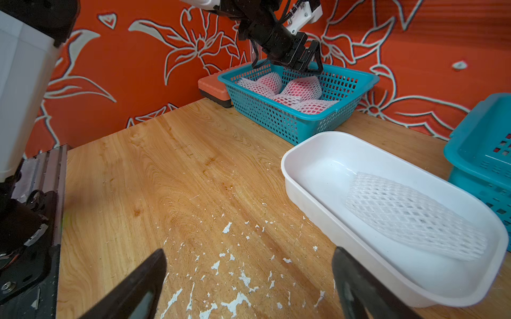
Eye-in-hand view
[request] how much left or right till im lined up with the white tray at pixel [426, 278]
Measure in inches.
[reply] right: 8.7 inches
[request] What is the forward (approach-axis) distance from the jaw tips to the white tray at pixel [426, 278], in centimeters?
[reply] 7.6 centimeters
